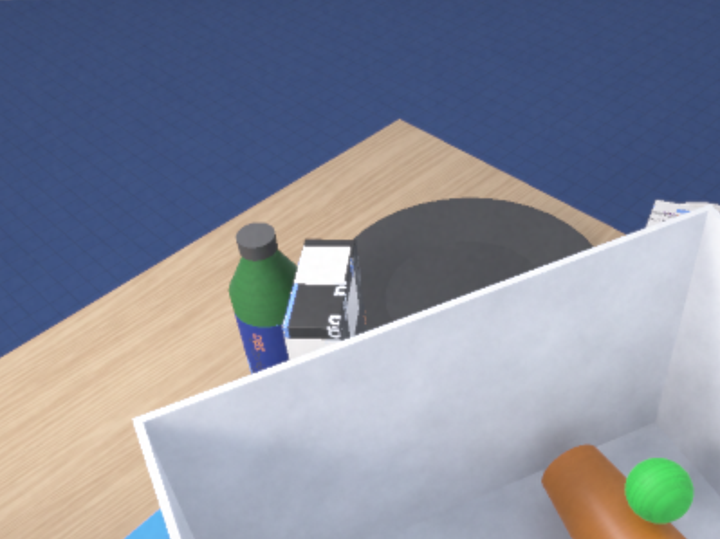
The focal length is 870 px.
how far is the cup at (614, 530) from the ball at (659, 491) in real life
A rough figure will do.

It comes to 5 centimetres.

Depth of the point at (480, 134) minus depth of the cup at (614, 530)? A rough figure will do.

About 200 centimetres further away.

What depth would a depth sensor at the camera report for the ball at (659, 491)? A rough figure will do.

The camera is 54 centimetres from the ball at (659, 491).

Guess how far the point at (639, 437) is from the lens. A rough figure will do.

69 centimetres from the camera.

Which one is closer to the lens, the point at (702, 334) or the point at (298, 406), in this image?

It looks like the point at (298, 406) is nearer.

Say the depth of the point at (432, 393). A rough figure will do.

Estimated at 56 centimetres.

